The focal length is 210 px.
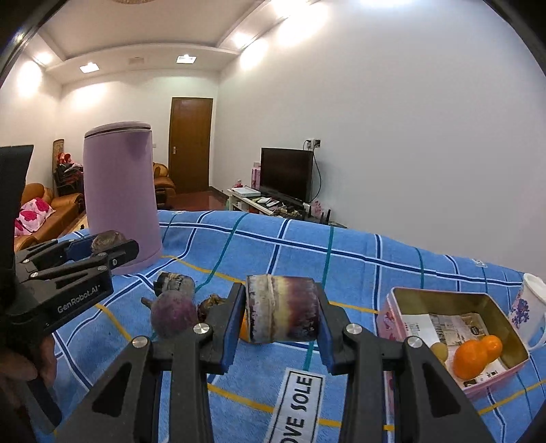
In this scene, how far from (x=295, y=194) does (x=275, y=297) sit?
1.780m

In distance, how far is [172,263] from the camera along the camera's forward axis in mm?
298

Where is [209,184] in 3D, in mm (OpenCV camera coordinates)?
(-1434, -1092, 4319)

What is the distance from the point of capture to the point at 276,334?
95 mm

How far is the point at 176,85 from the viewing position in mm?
3095

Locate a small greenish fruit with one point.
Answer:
(439, 351)

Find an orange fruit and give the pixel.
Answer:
(475, 355)

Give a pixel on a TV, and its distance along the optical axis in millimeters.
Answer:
[287, 176], 1875 millimeters

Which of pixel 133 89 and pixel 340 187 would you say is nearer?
pixel 340 187

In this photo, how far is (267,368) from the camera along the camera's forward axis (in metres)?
0.164

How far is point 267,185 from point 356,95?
50.44 inches

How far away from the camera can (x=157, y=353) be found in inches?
2.49

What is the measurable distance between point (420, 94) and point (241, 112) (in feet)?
8.498

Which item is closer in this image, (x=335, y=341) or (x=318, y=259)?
(x=335, y=341)

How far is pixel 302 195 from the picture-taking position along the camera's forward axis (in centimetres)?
175.1

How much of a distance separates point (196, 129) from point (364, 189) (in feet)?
12.273

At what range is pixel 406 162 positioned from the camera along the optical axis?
1.060 meters

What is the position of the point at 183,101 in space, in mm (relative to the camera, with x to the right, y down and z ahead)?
(-1875, -2702, 3314)

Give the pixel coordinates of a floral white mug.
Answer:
(531, 309)

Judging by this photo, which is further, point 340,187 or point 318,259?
point 340,187

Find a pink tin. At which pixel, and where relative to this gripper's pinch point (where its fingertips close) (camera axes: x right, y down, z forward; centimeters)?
(444, 295), offset (22.6, 4.5, 7.7)

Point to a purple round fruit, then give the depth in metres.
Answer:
[174,316], 0.163 metres

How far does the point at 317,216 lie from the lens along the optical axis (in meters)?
1.561
